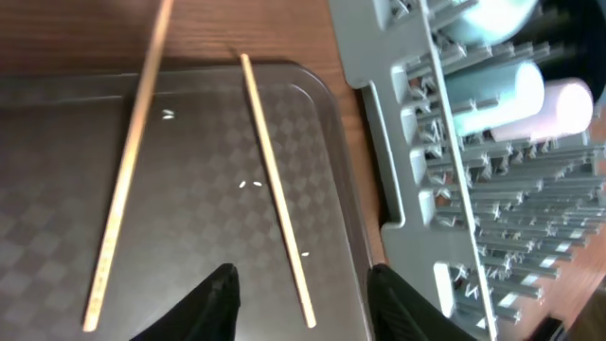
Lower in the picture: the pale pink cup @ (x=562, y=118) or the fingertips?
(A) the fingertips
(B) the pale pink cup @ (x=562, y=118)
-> A
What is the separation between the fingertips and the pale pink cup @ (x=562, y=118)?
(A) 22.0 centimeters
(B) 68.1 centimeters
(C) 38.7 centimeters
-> C
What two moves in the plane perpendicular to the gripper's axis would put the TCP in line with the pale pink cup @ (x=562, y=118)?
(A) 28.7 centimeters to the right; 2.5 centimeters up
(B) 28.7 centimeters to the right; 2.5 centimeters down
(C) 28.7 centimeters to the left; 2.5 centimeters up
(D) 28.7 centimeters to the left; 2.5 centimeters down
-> B
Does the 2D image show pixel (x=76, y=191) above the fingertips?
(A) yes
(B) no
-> A
